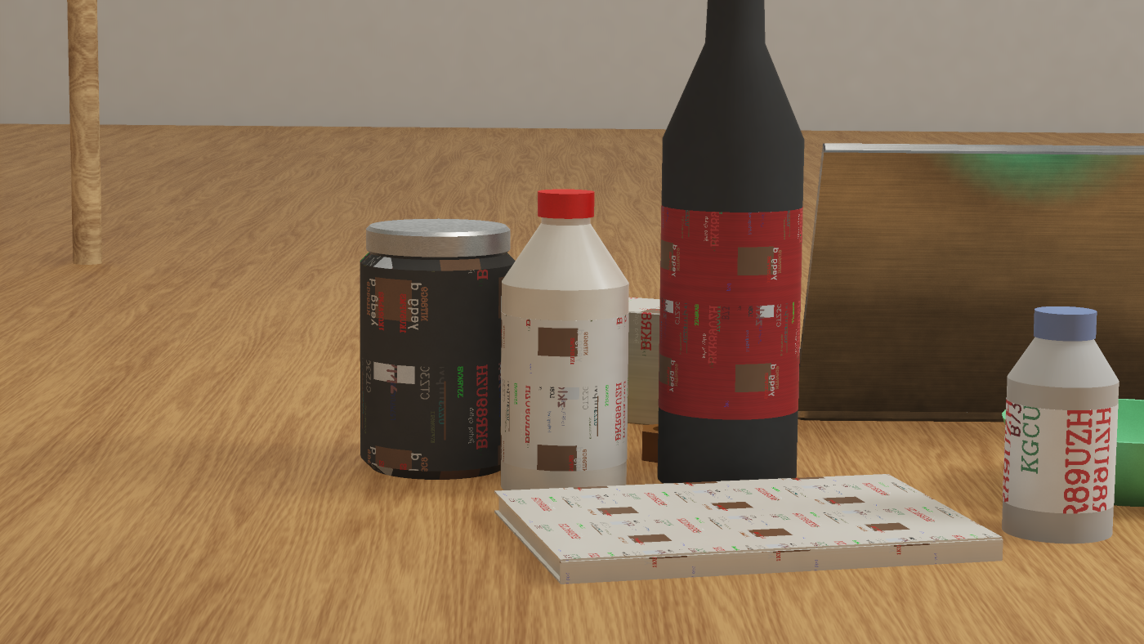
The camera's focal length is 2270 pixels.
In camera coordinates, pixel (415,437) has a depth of 1.23 meters.
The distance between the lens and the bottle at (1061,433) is 1.10 meters.
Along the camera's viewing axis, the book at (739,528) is 1.08 meters out.
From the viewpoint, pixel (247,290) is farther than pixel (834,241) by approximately 0.69 meters.
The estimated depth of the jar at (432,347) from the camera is 1.22 meters.
